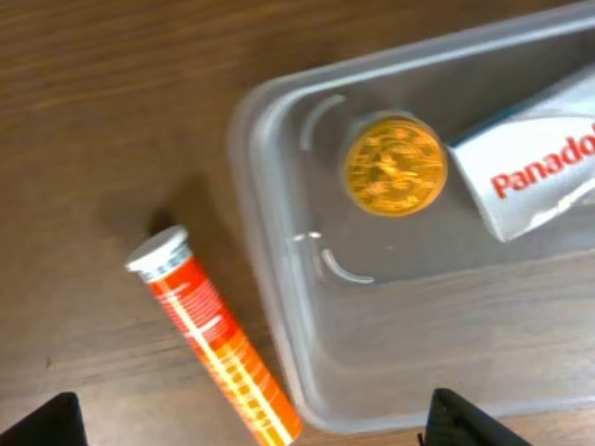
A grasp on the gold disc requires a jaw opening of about 4 cm.
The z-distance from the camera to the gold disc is 21 cm.
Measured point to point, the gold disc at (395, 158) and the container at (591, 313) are 16 cm apart.
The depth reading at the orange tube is 25 cm.
